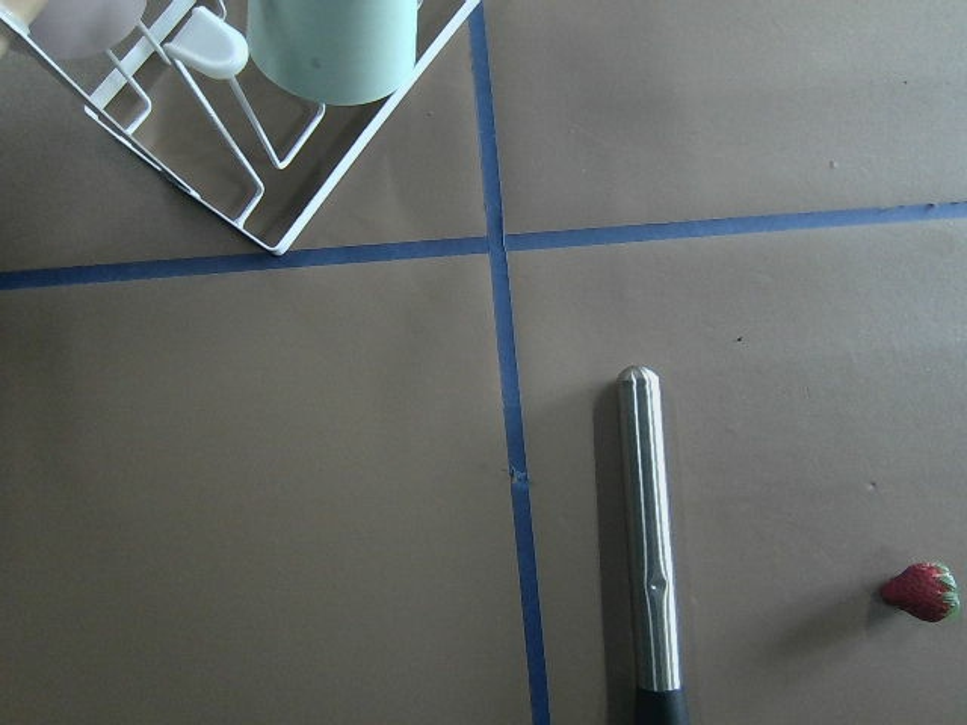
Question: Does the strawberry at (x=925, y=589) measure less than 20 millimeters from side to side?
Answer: no

